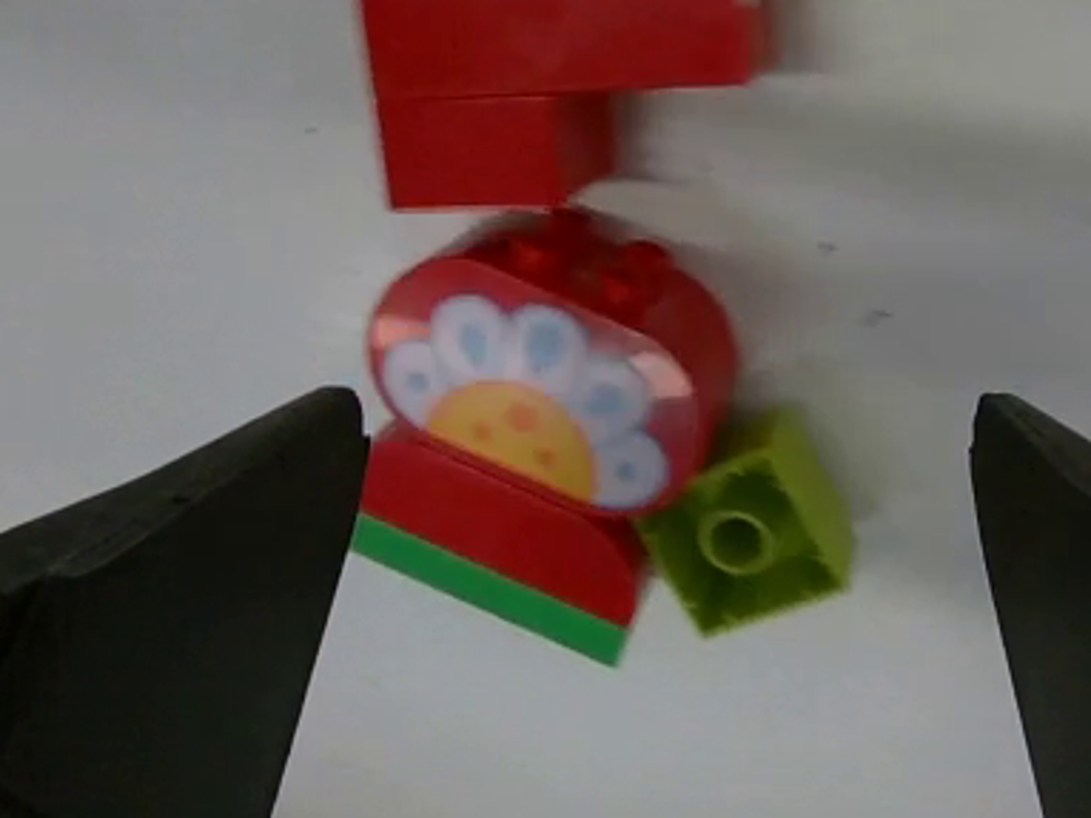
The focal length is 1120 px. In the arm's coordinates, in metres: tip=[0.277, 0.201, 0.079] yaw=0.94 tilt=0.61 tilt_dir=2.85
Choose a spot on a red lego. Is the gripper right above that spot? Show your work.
Red lego: at (556, 354)
Spot straight below the gripper: (759, 272)
Error right in the picture ≈ -0.028 m
Error up in the picture ≈ -0.007 m
Picture right, in the arm's axes = (cos(yaw), sin(yaw)) = (cos(0.94), sin(0.94)) = (0.590, 0.808)
Picture up, in the arm's axes = (-sin(yaw), cos(yaw)) = (-0.808, 0.590)
Move = error right × picture right + error up × picture up = -0.028 × (0.590, 0.808) + (-0.007) × (-0.808, 0.590) = (-0.011, -0.027) m
Target = tip + move = (0.277, 0.201) + (-0.011, -0.027) = (0.266, 0.174) m
Length of the move = √((-0.011)² + (-0.027)²) = 0.029 m
Lined up (within 0.02 m)? 0.029 ≥ 0.02, so no
